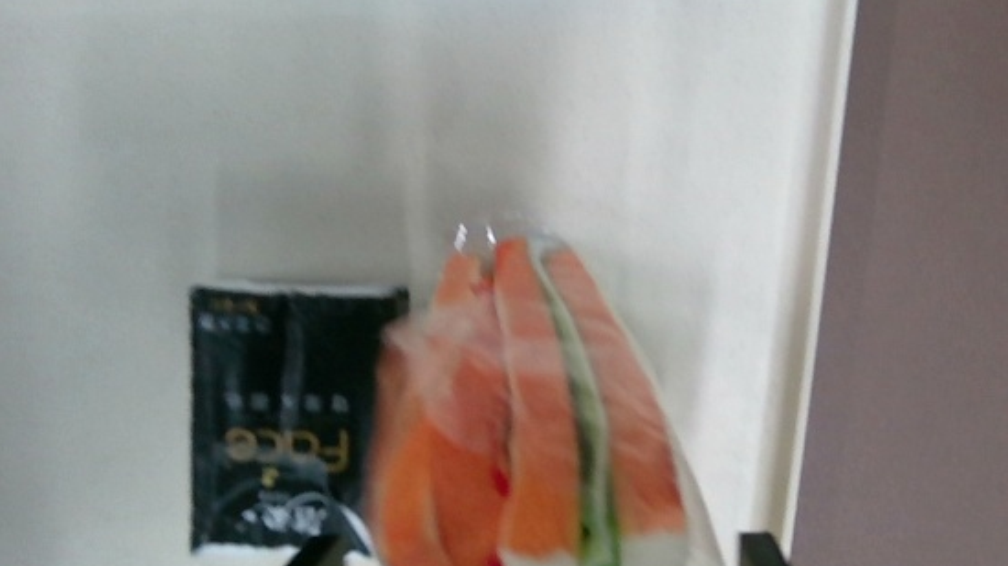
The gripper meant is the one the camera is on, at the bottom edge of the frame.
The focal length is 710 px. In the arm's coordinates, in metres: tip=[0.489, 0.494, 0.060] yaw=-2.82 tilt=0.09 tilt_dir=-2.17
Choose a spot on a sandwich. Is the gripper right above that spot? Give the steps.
Sandwich: at (539, 484)
Spot straight below the gripper: (548, 543)
Error right in the picture: about -0.002 m
Error up in the picture: about 0.017 m
Picture right, in the arm's axes = (cos(yaw), sin(yaw)) = (cos(-2.82), sin(-2.82)) = (-0.949, -0.316)
Picture up, in the arm's axes = (-sin(yaw), cos(yaw)) = (0.316, -0.949)
Move = error right * picture right + error up * picture up = -0.002 * (-0.949, -0.316) + 0.017 * (0.316, -0.949) = (0.007, -0.016) m
New position = tip + move = (0.489, 0.494) + (0.007, -0.016) = (0.496, 0.478) m
Distance to move = sqrt(0.007^2 + (-0.016)^2) = 0.017 m
Lined up (within 0.02 m)? 0.017 < 0.02, so yes
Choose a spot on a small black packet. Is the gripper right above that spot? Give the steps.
Small black packet: at (292, 416)
Spot straight below the gripper: (548, 543)
Error right in the picture: about -0.066 m
Error up in the picture: about 0.022 m
Picture right, in the arm's axes = (cos(yaw), sin(yaw)) = (cos(-2.82), sin(-2.82)) = (-0.949, -0.316)
Picture up, in the arm's axes = (-sin(yaw), cos(yaw)) = (0.316, -0.949)
Move = error right * picture right + error up * picture up = -0.066 * (-0.949, -0.316) + 0.022 * (0.316, -0.949) = (0.070, 0.000) m
New position = tip + move = (0.489, 0.494) + (0.070, 0.000) = (0.559, 0.494) m
Distance to move = sqrt(0.070^2 + 0.000^2) = 0.070 m
Lined up (within 0.02 m)? 0.070 >= 0.02, so no
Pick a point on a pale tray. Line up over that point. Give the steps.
Pale tray: at (548, 63)
Spot straight below the gripper: (548, 543)
Error right in the picture: about 0.004 m
Error up in the picture: about 0.119 m
Picture right, in the arm's axes = (cos(yaw), sin(yaw)) = (cos(-2.82), sin(-2.82)) = (-0.949, -0.316)
Picture up, in the arm's axes = (-sin(yaw), cos(yaw)) = (0.316, -0.949)
Move = error right * picture right + error up * picture up = 0.004 * (-0.949, -0.316) + 0.119 * (0.316, -0.949) = (0.034, -0.114) m
New position = tip + move = (0.489, 0.494) + (0.034, -0.114) = (0.523, 0.380) m
Distance to move = sqrt(0.034^2 + (-0.114)^2) = 0.119 m
Lined up before moving (within 0.02 m)? 0.119 >= 0.02, so no
